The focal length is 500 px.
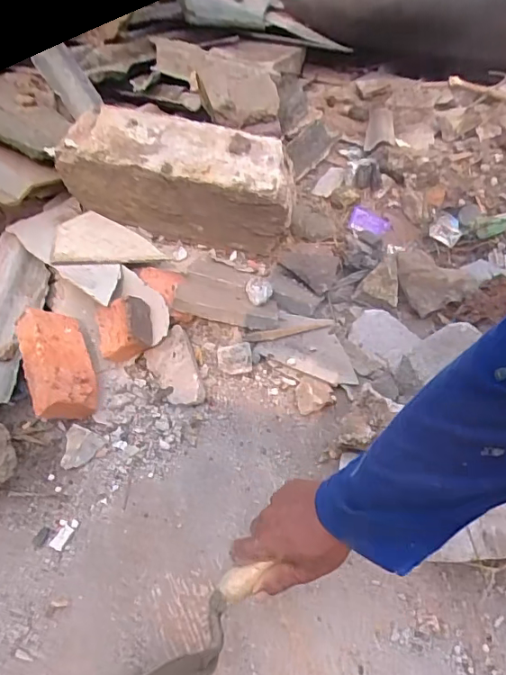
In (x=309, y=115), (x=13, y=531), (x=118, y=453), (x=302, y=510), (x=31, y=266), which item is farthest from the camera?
(x=309, y=115)

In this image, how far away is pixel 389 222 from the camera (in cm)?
101.9

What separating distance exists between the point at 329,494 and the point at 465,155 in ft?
3.258

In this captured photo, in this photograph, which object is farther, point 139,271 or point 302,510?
point 139,271

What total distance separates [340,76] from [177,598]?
64.34 inches

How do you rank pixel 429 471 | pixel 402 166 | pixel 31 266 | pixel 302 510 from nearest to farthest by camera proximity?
pixel 429 471 < pixel 302 510 < pixel 31 266 < pixel 402 166

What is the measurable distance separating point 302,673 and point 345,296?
1.851 ft

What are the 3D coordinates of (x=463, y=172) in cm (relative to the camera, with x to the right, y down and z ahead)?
(45.6, -35.9, 108.8)

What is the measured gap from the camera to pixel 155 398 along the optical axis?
749mm

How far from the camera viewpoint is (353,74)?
1.657 m

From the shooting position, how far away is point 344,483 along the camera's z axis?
43.4 cm

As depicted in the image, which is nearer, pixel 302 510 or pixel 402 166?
pixel 302 510

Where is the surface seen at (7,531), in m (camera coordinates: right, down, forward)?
(-0.302, 0.239, 0.617)

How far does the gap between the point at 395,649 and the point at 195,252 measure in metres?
0.711

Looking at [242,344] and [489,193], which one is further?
[489,193]

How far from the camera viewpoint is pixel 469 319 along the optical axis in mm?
753

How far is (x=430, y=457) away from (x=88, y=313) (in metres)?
0.629

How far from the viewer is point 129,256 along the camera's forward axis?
0.863 metres

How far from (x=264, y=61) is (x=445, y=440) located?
1402 millimetres

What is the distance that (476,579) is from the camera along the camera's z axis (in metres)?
0.599

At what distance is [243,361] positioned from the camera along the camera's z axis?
2.568 feet

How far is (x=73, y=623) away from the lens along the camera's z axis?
551 mm

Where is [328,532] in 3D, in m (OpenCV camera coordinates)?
(0.068, 0.176, 0.453)
